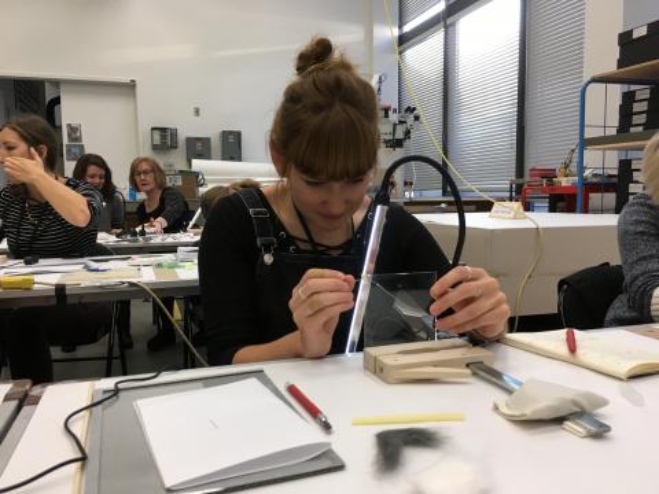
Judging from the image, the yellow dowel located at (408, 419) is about 13.4 cm long.
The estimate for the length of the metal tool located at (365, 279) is 22.2 cm.
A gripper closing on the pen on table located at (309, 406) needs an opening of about 1.2 cm.
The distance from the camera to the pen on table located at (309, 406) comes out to 99.3 cm.
